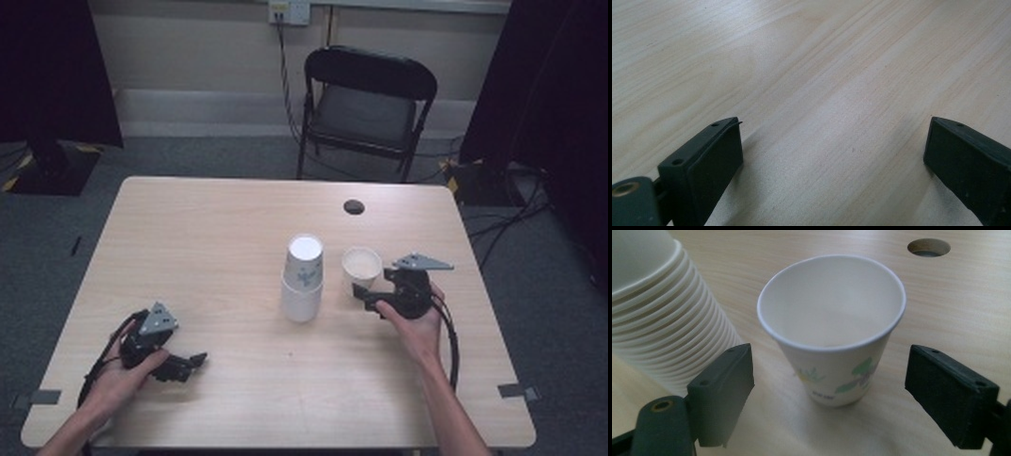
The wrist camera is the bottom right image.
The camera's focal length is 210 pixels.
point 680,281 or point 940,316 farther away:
point 940,316
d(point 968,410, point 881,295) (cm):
6.8
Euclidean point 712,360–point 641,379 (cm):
9.9
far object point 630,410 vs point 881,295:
point 630,410
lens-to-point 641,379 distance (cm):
19.1
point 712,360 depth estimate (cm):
14.9
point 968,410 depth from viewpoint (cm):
6.5
